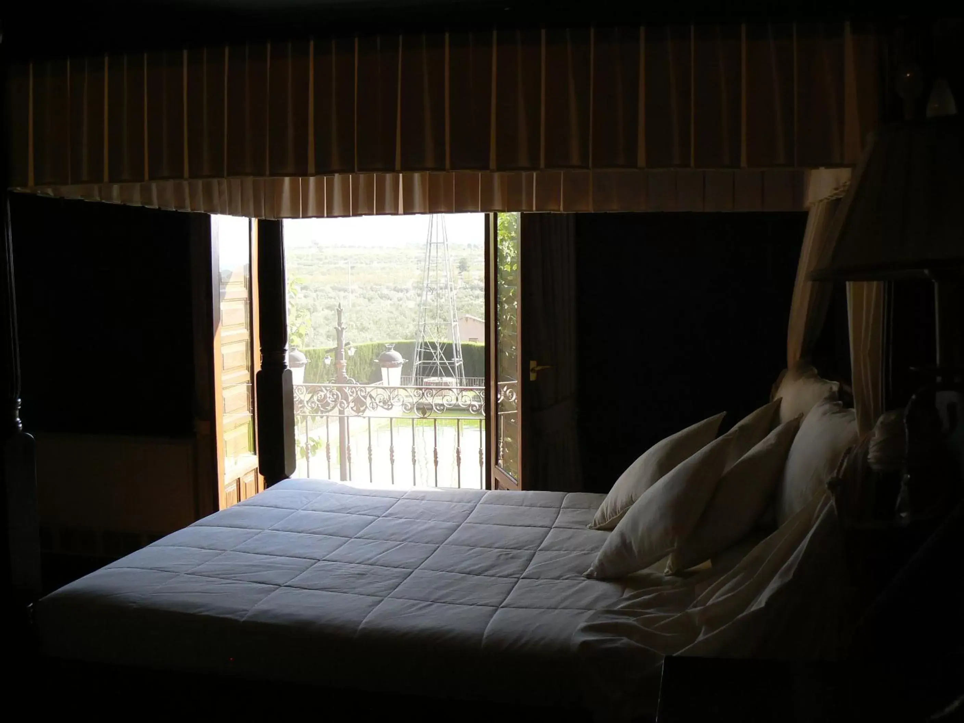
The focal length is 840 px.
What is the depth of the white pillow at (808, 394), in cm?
293.8
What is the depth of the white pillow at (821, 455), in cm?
222.5
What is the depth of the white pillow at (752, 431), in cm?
286.3
